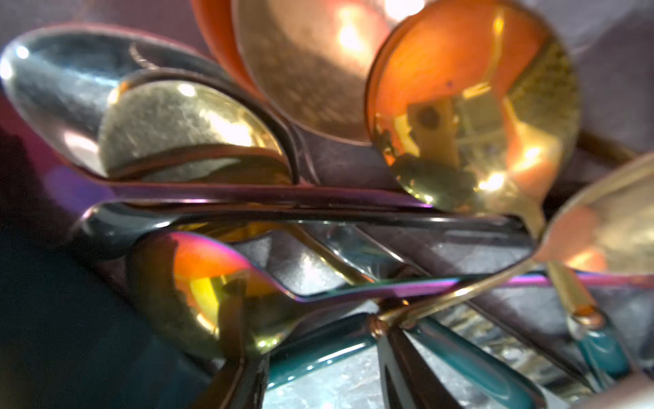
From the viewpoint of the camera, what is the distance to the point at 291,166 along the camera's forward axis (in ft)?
0.216

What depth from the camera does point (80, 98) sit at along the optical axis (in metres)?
0.060

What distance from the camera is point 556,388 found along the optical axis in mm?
104

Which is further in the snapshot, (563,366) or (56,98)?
(563,366)

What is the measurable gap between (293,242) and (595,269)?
0.099 metres

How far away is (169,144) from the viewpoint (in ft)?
0.201

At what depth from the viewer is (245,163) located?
6.3 cm

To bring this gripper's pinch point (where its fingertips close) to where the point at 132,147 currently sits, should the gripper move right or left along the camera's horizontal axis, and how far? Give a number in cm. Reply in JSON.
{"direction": "left", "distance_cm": 5.2}

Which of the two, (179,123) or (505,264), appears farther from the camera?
(505,264)

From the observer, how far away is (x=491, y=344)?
97mm

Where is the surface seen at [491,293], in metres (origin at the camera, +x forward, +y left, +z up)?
(0.089, -0.066, -0.034)

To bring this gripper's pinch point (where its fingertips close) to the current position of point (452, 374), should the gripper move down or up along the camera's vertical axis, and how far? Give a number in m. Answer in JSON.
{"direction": "down", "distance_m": 0.027}

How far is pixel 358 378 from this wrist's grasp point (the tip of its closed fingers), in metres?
0.041

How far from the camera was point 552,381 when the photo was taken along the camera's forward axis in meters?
0.103

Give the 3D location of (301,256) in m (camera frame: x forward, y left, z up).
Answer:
(0.084, 0.008, -0.019)

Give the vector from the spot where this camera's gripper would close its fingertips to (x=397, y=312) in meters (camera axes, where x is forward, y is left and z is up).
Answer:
(-0.016, -0.025, 0.015)

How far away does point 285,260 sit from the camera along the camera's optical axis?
84mm

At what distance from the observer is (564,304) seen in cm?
7.7

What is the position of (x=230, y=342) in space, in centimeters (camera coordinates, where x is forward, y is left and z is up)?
(6.8, 2.8, -3.9)

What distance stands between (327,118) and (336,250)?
4.1cm

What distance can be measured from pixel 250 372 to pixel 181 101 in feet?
0.250

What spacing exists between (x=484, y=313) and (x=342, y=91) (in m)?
0.095

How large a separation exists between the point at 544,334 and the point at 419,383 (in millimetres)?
75

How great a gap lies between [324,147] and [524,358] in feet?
0.398
